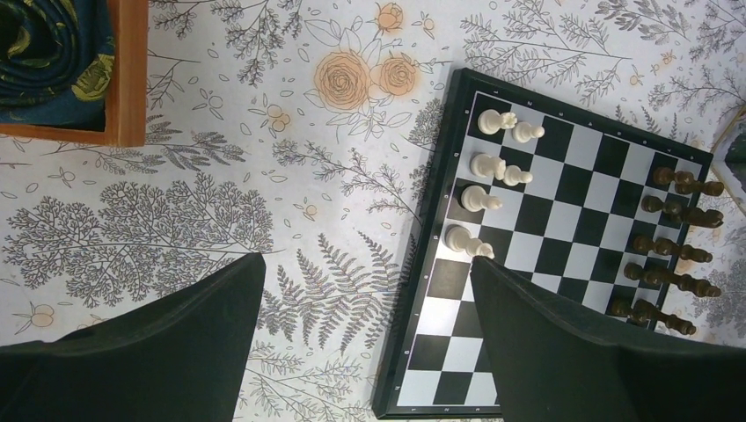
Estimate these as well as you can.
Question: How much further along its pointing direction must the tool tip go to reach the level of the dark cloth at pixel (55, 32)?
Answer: 102 mm

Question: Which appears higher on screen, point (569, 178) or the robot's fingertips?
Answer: point (569, 178)

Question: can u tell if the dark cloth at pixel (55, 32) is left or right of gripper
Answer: left

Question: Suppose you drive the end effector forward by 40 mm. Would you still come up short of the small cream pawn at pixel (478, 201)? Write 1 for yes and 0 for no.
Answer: 1

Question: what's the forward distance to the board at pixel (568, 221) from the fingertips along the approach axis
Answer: 121 mm

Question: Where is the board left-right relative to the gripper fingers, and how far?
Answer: right by 168 mm

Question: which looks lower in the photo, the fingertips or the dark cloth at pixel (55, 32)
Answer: the fingertips

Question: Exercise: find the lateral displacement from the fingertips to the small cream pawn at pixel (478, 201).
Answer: right by 78 mm

